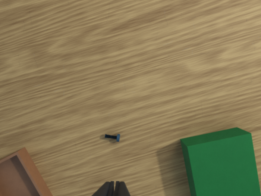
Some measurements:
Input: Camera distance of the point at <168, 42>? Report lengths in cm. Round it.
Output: 40 cm.
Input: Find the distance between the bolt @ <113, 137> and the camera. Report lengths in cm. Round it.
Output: Somewhere near 40 cm.
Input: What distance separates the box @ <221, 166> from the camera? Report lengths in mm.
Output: The box @ <221, 166> sits about 365 mm away.
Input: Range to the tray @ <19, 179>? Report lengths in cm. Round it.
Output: 41 cm or so.
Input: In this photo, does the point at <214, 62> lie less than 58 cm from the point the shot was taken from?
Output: Yes.
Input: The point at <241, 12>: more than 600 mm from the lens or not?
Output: No.
